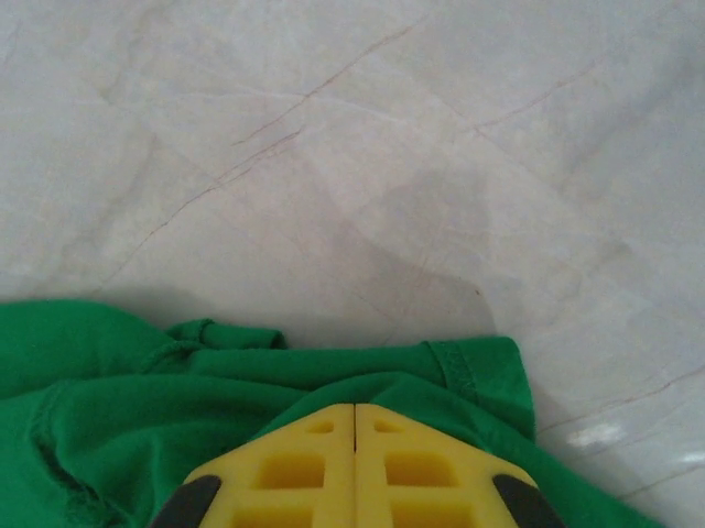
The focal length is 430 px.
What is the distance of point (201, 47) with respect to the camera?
0.127 meters

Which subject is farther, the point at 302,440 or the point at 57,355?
the point at 57,355

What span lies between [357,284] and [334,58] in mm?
64

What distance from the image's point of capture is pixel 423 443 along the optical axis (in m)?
0.072

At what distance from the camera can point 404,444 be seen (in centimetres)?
7.2

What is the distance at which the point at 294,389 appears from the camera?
121 millimetres

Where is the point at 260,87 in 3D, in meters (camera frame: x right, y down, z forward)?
(-0.025, -0.052, 0.125)

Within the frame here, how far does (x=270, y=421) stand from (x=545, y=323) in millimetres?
80

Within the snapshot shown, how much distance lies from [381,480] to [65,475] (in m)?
0.100

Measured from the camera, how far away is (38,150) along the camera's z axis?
14.2 cm

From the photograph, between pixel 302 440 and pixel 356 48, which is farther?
pixel 356 48

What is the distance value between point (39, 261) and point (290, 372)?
3.89 inches

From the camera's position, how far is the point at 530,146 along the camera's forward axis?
0.114 m

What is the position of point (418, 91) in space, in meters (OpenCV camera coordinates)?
(0.019, -0.047, 0.118)

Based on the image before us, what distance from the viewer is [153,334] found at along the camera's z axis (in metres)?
0.133

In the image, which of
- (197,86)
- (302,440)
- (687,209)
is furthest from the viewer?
(197,86)

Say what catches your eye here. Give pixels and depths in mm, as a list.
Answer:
- cloth [132, 385]: 117 mm

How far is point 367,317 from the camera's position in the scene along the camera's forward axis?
12.8 cm
